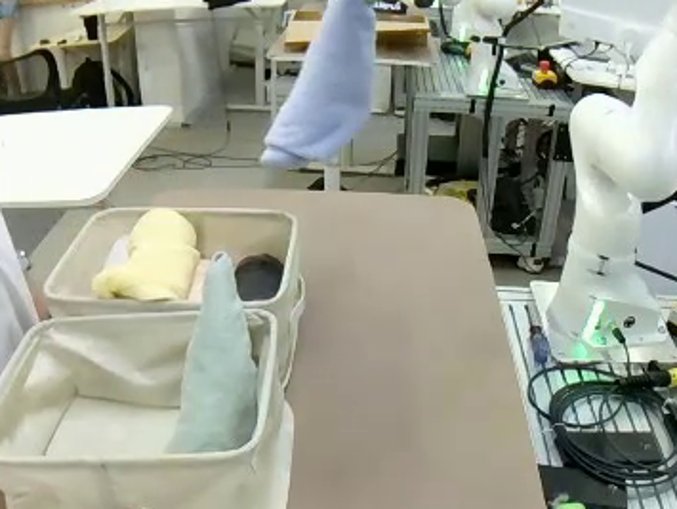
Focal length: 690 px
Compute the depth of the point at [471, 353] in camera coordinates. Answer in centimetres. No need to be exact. ~87 centimetres
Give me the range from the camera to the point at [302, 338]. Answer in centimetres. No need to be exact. ~88 centimetres
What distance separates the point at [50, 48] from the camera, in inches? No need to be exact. ~142 inches
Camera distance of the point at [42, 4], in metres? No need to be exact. ~4.03 metres
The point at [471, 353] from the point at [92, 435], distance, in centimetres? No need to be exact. ~48 centimetres
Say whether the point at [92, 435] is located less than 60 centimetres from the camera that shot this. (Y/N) N
